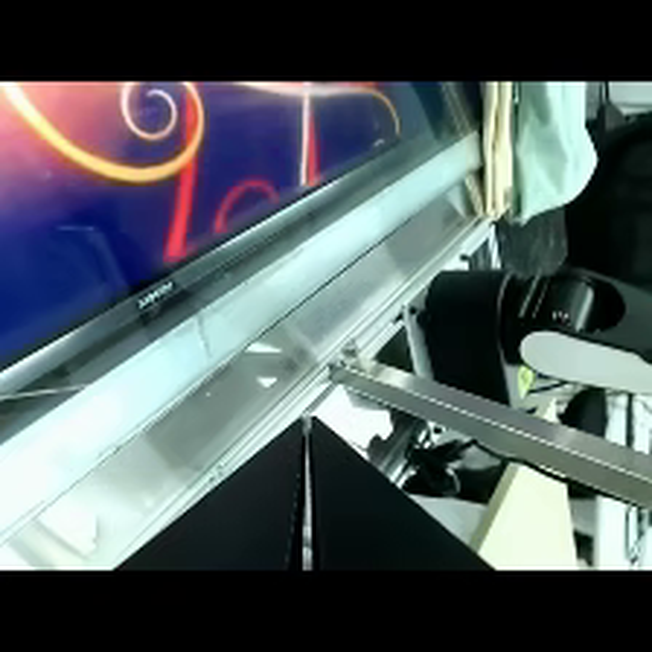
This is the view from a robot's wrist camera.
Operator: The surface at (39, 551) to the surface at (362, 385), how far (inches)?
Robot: The distance is about 9.5 inches.
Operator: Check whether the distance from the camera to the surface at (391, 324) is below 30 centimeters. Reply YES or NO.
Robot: NO
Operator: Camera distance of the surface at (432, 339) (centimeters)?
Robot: Depth: 65.0 centimeters.
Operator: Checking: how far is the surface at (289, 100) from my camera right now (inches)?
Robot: The surface at (289, 100) sits about 20.1 inches away.
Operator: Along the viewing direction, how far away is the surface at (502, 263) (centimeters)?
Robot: It's 86.9 centimeters away.
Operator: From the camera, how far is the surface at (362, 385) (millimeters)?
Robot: Around 496 millimeters.
